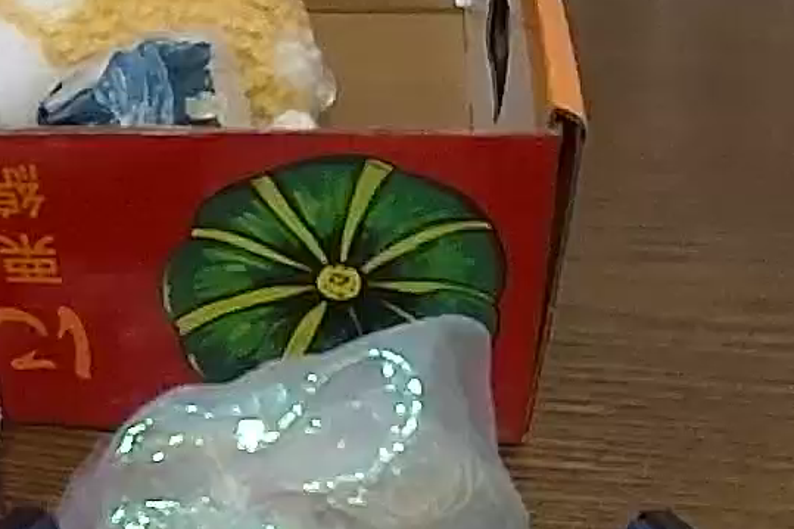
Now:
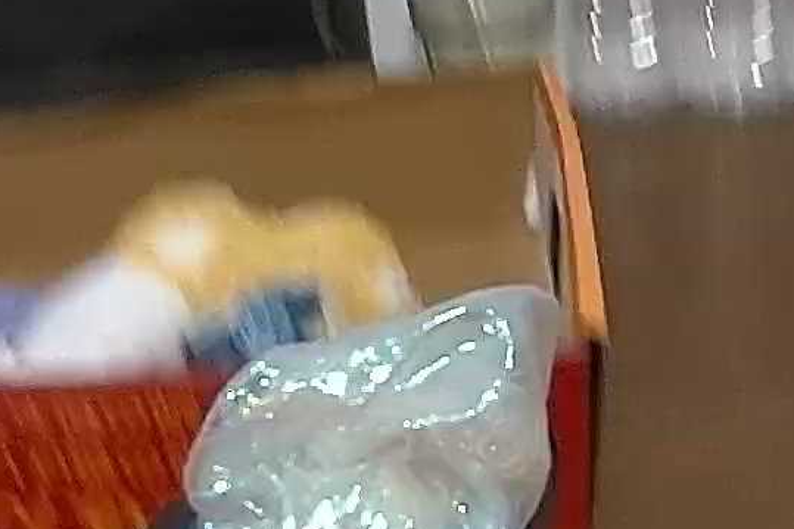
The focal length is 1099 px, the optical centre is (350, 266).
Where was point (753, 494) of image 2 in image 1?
[722, 347]
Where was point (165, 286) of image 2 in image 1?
[23, 42]
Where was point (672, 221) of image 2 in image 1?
[621, 24]
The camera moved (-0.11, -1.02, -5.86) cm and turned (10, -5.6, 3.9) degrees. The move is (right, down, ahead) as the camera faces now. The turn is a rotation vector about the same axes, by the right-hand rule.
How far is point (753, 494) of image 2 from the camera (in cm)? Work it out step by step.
Same point in image 1: (722, 347)
Lens distortion: too large to triangulate
Estimated depth: about 28.0 cm
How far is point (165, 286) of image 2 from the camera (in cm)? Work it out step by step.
Same point in image 1: (23, 42)
Lens distortion: too large to triangulate
Estimated depth: about 33.1 cm
